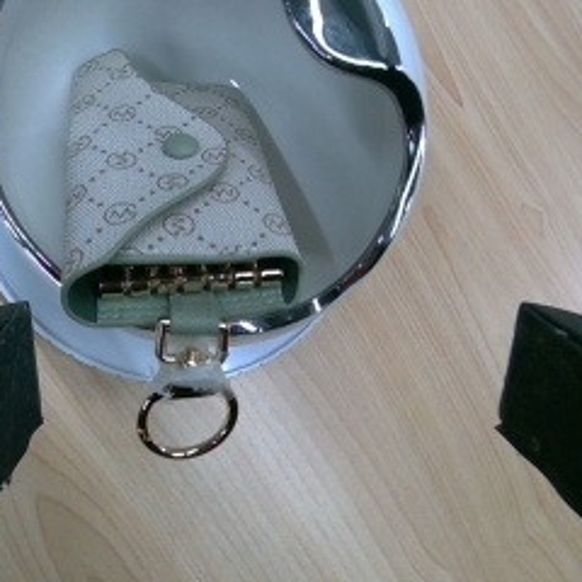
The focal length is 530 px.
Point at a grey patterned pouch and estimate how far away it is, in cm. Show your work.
Location: (178, 226)
Edge pixels: (71, 187), (277, 197)
Span in the image = sqrt((277 - 71)^2 + (197 - 187)^2) = 206 px
Physical span: about 5.7 cm
Distance = focal length * physical span / span in the image = 530 * 5.7 / 206 = 14.7 cm
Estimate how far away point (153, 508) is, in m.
0.219
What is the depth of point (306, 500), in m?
0.236
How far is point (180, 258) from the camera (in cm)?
13.2
